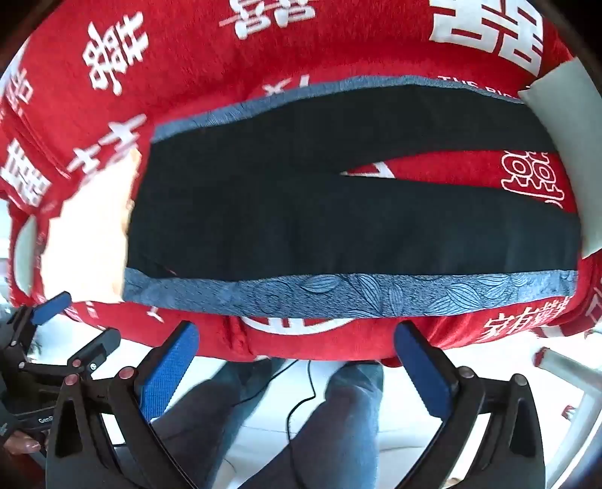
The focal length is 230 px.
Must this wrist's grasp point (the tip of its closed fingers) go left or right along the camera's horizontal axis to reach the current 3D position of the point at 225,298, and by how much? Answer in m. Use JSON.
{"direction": "left", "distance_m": 0.084}

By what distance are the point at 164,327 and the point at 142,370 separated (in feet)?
1.001

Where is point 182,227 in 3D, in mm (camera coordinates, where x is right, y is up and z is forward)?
(-162, 37, 298)

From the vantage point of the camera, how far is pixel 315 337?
0.255 meters

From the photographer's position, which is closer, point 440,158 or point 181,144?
point 440,158

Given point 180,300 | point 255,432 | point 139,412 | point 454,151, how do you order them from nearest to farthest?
point 139,412 < point 454,151 < point 180,300 < point 255,432

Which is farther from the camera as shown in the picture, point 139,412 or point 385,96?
point 385,96

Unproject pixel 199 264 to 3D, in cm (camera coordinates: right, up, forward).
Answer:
(-12.3, -1.4, 27.6)

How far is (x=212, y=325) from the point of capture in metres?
0.294

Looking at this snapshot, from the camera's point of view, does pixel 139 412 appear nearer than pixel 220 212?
Yes

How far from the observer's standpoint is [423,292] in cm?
19.2

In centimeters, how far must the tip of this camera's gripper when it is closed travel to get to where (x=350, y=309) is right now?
10.4

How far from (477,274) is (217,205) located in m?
0.312

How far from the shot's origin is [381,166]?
0.759 ft

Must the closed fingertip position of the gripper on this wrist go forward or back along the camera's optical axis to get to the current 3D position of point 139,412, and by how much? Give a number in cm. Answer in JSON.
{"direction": "back", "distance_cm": 8.0}

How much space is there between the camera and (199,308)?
27.1 cm

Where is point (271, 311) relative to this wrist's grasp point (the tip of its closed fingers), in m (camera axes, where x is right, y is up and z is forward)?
(-0.028, -0.026, 0.115)

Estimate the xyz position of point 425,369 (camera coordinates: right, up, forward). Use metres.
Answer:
(0.054, -0.049, 0.078)

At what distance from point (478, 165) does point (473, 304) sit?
15.8 cm

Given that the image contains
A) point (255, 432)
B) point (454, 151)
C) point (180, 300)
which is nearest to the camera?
point (454, 151)

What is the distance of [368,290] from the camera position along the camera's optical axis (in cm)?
21.2

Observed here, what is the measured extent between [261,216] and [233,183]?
7.7 cm

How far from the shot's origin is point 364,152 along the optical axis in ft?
0.788

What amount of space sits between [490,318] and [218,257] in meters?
0.330

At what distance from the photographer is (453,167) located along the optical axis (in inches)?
8.01

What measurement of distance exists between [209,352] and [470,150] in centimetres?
45.0

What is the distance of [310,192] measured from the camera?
0.769 ft
